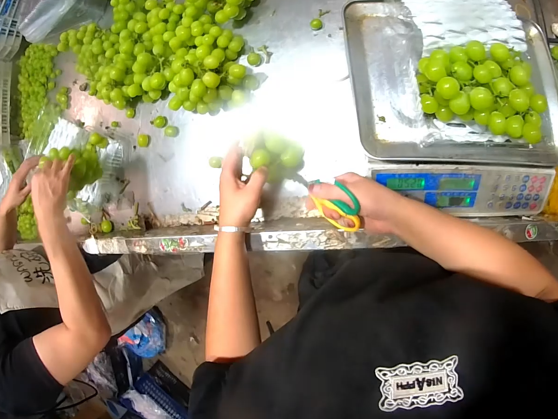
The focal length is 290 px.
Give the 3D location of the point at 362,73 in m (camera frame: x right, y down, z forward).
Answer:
(0.105, -0.179, 0.331)

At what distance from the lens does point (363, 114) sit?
33.4 cm

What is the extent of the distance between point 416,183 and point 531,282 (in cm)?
20.6

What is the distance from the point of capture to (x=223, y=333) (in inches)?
13.53

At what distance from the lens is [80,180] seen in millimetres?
453

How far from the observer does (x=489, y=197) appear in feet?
1.141

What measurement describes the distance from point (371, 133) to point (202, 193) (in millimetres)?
325

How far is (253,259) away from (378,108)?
1.228m

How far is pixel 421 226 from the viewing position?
28.5 centimetres

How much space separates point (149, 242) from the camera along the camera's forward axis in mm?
484

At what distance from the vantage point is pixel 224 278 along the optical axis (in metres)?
0.368

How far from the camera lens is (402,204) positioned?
0.294m

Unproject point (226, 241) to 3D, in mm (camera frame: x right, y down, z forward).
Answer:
(-71, 43, 382)

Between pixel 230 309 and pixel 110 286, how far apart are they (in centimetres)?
38.4

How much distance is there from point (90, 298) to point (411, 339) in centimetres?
43.4

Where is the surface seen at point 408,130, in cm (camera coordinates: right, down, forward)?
(16.2, -10.3, 32.8)

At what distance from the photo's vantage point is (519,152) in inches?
10.53
